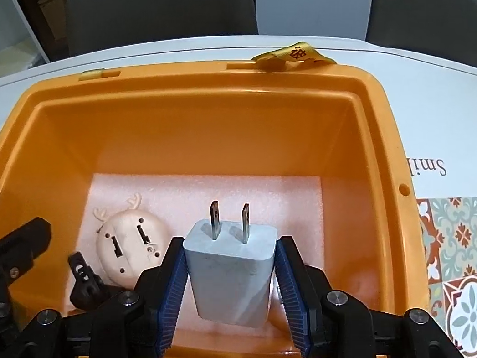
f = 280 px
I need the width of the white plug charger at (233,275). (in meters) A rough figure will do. Around 0.03 m
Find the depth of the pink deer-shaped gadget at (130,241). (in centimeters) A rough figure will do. Around 23 cm
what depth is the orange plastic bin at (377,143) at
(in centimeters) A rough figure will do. Around 15 cm
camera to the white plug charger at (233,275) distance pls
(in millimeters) Around 104 mm
